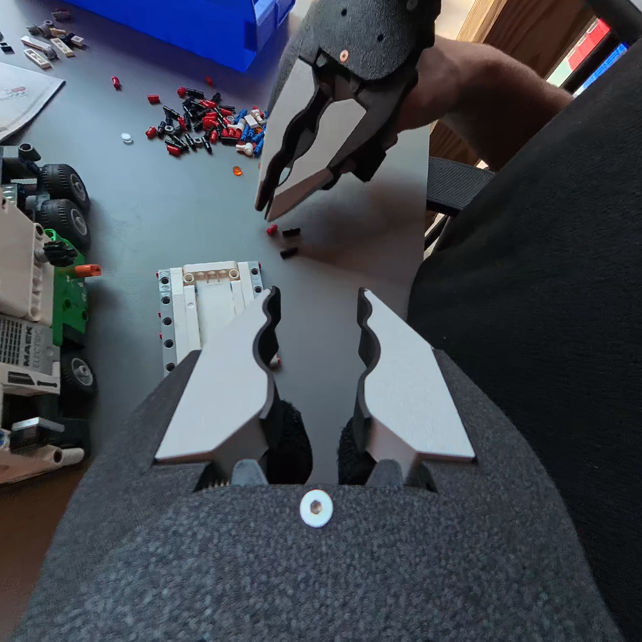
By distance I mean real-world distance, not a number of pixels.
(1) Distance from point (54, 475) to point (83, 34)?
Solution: 417 millimetres
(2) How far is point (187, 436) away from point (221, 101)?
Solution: 351 millimetres
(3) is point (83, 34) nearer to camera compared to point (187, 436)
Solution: nope
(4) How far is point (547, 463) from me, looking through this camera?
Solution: 119 millimetres
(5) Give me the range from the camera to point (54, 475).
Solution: 147 millimetres
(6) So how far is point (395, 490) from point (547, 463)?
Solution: 113 millimetres
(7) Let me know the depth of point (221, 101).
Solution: 287 millimetres
